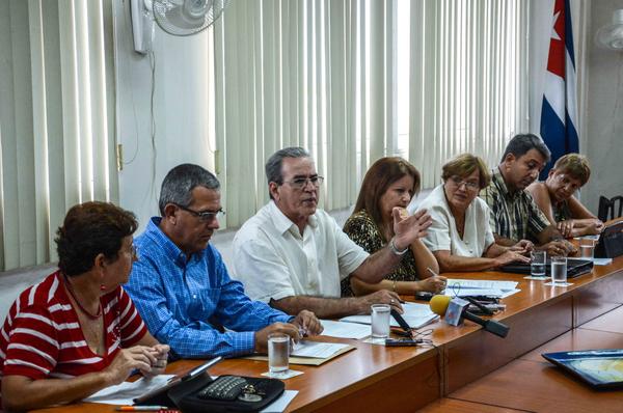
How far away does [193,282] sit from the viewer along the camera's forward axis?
2.38 metres

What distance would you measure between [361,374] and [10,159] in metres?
1.53

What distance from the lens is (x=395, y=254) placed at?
304 centimetres

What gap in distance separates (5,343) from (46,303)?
17 cm

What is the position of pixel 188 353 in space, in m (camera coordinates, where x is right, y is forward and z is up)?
(-0.35, 2.13, -0.42)

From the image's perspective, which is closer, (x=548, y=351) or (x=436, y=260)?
(x=548, y=351)

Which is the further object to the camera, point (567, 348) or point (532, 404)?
point (567, 348)

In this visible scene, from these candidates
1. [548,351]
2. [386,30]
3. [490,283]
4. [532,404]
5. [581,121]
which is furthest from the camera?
[581,121]

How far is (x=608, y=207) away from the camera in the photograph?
6.37m

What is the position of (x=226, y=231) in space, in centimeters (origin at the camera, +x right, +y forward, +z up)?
(-42, 375, -13)

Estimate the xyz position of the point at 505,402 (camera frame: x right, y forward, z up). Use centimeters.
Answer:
(55, 213, -55)

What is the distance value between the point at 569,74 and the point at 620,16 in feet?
2.43

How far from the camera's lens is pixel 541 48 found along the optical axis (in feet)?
23.9

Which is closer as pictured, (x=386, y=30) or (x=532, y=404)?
(x=532, y=404)

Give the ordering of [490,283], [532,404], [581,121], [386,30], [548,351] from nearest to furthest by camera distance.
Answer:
[532,404] < [548,351] < [490,283] < [386,30] < [581,121]

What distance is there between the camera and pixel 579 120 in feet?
26.0

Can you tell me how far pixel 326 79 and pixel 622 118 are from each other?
469cm

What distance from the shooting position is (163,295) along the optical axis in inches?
88.4

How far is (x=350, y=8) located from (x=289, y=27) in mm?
652

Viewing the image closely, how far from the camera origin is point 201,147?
11.7 ft

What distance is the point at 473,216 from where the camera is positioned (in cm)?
386

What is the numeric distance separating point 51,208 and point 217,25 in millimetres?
1239

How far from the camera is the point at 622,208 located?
679 cm
